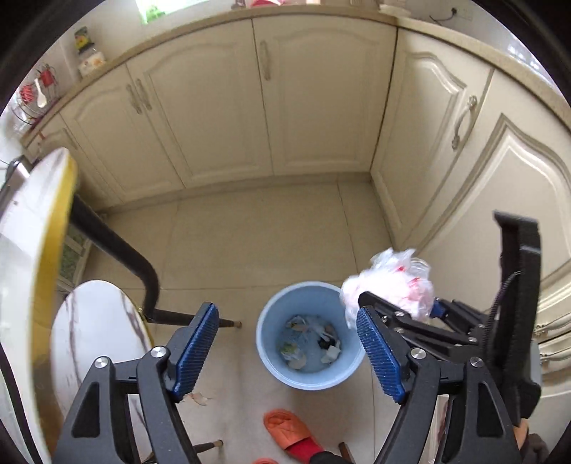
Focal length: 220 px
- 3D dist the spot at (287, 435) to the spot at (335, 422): 15.8 cm
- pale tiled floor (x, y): (257, 243)
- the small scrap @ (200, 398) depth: 61.9 cm
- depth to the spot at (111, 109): 54.1 cm
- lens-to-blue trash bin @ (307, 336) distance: 63.9 cm
